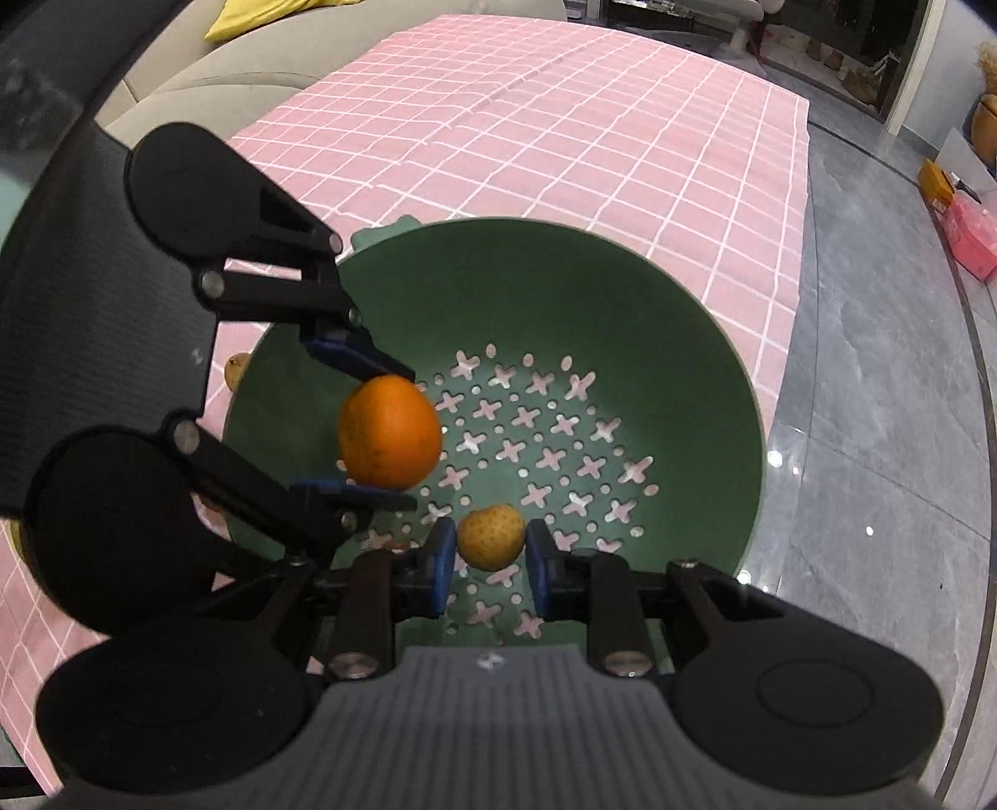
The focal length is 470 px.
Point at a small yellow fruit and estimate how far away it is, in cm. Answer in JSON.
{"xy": [491, 535], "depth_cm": 13.3}
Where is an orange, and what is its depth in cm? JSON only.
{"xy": [390, 430], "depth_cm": 14.9}
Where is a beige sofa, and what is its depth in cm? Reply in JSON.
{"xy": [206, 81], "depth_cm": 59.7}
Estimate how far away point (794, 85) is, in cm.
152.2
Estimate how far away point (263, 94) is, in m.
0.535
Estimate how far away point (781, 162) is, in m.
0.379
